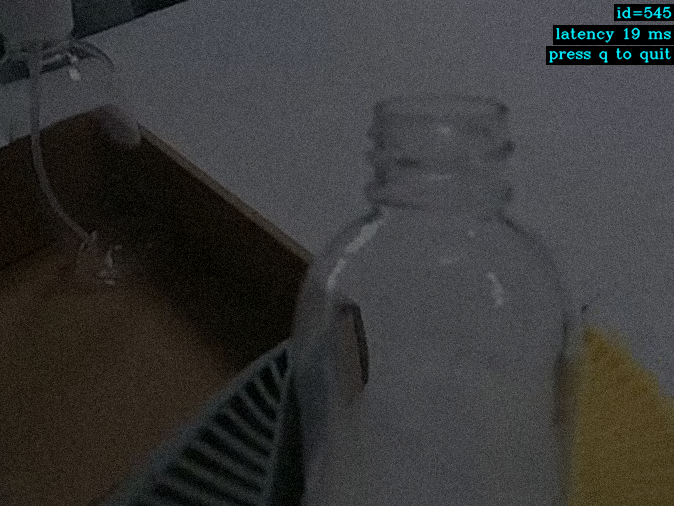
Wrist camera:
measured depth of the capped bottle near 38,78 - 257 mm
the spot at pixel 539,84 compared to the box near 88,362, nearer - the box near 88,362
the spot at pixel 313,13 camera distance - 479 mm
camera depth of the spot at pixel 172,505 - 89 mm
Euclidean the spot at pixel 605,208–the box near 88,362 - 224 mm
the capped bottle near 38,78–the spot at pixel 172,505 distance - 208 mm
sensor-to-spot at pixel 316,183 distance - 350 mm
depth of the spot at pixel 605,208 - 310 mm
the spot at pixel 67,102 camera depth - 272 mm
